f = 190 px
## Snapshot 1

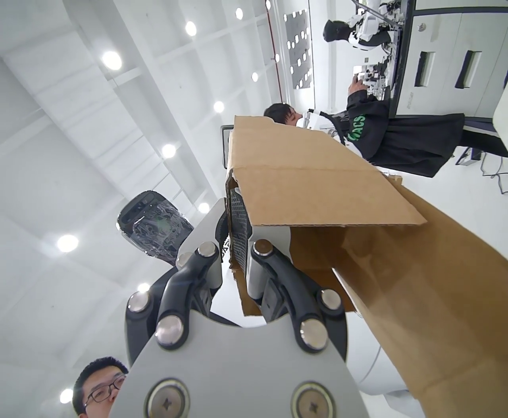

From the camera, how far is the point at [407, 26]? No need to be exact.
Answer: Approximately 0.5 meters
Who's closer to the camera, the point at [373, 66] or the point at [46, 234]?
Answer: The point at [46, 234]
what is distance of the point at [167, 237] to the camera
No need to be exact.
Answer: Approximately 0.5 meters
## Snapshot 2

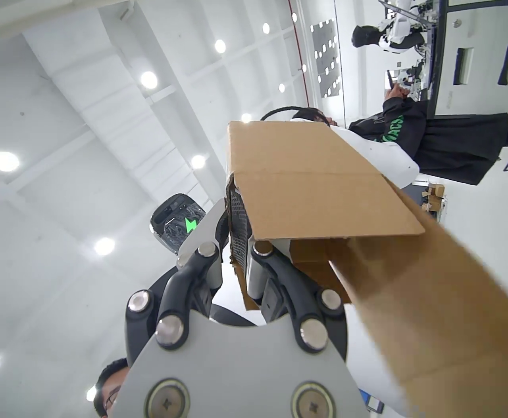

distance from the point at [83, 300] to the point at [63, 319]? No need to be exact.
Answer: Approximately 0.3 meters
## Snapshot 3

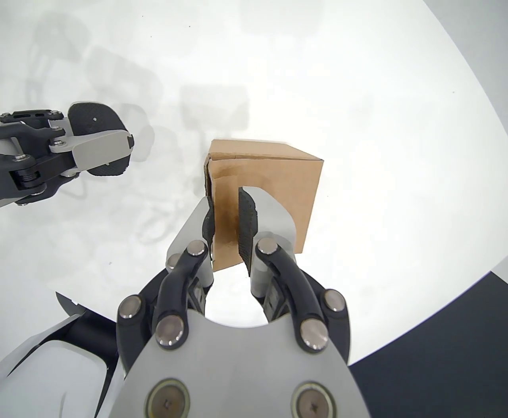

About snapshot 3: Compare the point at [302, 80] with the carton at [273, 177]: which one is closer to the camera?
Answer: The carton at [273, 177]
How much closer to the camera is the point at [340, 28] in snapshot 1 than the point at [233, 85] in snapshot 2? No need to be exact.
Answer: 2.5 meters
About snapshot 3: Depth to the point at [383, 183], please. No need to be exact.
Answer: Approximately 0.2 meters
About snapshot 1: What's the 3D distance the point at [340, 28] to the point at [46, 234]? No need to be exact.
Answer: Approximately 3.9 meters
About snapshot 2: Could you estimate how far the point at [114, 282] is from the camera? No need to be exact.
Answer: Approximately 3.0 meters
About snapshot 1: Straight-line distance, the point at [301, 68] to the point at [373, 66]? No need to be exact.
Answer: Approximately 2.1 meters
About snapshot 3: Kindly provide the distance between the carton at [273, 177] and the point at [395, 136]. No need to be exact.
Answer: Approximately 0.2 meters
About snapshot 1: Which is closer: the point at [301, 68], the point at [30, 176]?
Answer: The point at [30, 176]
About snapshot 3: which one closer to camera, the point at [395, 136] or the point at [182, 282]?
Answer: The point at [182, 282]
